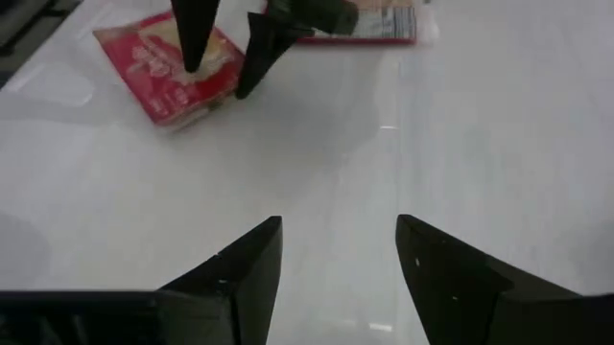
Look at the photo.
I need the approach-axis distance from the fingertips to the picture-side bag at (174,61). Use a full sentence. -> Along where the gripper points, the separation between its tips and the picture-side bag at (174,61) is 20.4 cm.
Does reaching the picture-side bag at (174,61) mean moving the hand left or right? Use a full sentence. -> Horizontally, the picture-side bag at (174,61) is offset from the gripper to the left.
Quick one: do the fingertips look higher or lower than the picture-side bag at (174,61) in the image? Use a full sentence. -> In the image, the fingertips appear lower than the picture-side bag at (174,61).
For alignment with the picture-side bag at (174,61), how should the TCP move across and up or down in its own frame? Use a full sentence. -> It's 13.3 cm left and 5.2 cm up in the gripper's frame.
